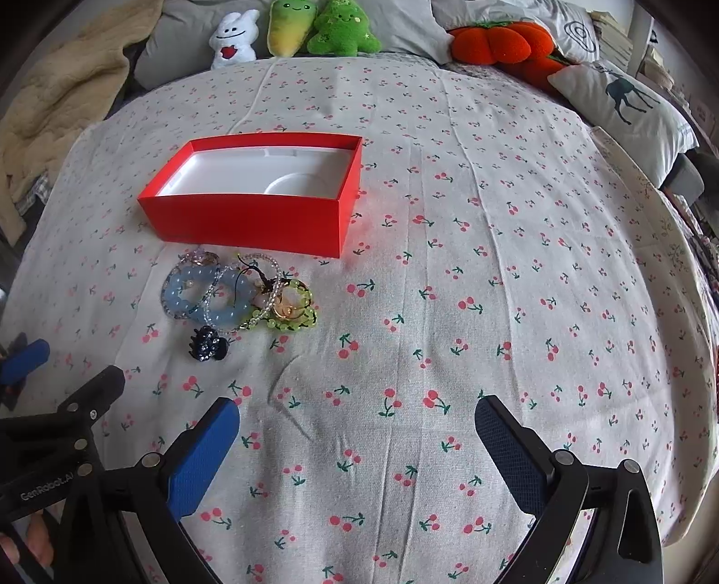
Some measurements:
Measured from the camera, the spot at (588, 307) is 19.5 centimeters away.
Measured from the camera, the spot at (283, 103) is 33.9 centimeters away.
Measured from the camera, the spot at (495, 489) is 12.1 centimeters away.
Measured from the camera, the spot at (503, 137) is 33.6 centimeters away.
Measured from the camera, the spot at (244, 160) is 22.2 centimeters away.
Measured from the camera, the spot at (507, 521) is 10.9 centimeters away.
